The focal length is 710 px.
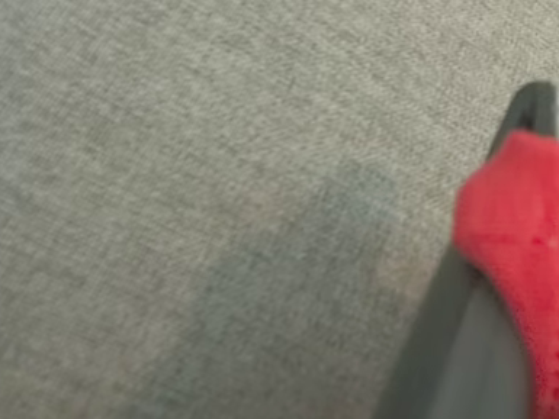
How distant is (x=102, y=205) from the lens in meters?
0.119

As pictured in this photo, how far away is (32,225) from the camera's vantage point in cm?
11.6

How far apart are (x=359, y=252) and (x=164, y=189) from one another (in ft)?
0.109

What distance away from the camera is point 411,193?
13.4 cm

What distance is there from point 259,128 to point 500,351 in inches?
2.78

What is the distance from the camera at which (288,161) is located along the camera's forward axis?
12.8 cm

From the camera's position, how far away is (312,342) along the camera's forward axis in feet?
0.413

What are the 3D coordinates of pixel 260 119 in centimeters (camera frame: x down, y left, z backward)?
(-1.5, 0.3, -12.8)

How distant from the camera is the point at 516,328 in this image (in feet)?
0.224

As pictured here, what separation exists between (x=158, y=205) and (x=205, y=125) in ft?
0.047

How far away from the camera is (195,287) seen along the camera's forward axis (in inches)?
4.78

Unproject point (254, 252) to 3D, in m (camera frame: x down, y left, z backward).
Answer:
(0.007, 0.003, -0.125)

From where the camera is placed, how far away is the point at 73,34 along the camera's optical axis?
120 millimetres

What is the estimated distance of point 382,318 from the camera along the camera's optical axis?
0.427 feet

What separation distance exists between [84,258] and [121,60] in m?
0.030

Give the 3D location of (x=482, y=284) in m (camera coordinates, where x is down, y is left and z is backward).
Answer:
(0.008, -0.019, -0.070)
